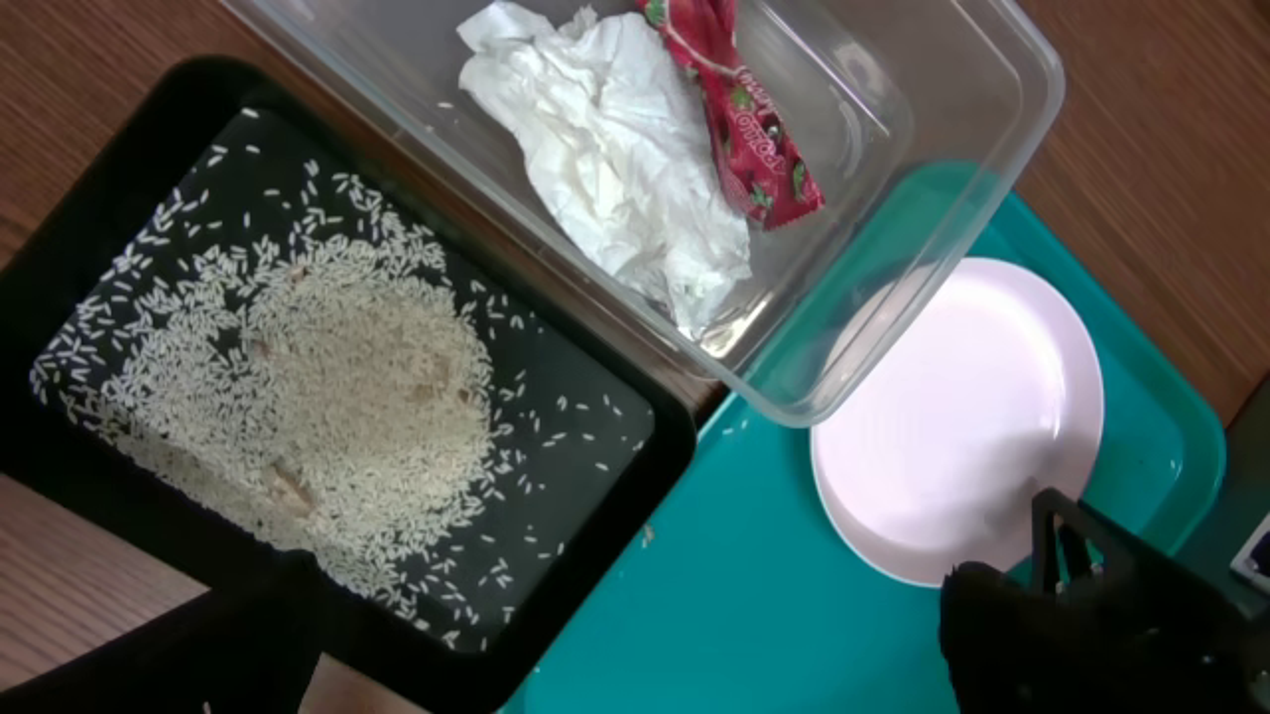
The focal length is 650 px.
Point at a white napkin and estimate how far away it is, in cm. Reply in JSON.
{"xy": [584, 88], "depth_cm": 28.6}
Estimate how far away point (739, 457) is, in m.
0.356
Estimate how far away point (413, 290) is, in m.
0.310
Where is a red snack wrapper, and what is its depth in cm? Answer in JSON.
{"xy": [774, 195], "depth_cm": 28.8}
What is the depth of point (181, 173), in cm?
28.4
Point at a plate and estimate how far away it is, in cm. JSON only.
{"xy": [963, 429], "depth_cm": 37.8}
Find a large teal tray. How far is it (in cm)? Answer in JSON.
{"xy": [739, 617], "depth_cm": 36.6}
